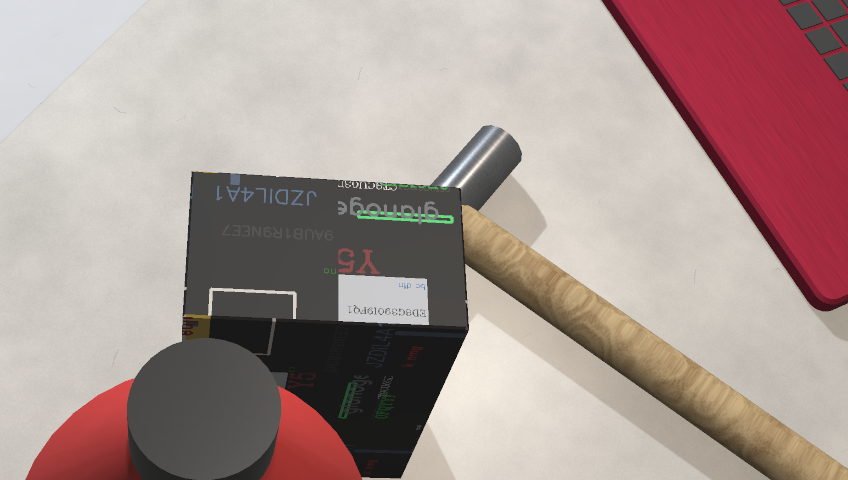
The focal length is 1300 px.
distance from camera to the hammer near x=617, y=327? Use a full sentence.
The range from the camera to the hammer near x=617, y=327 is 24 in.
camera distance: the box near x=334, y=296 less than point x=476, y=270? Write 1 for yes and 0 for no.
1
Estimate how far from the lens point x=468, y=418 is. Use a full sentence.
Relative to the camera, point x=468, y=418 sits at a depth of 24 in.
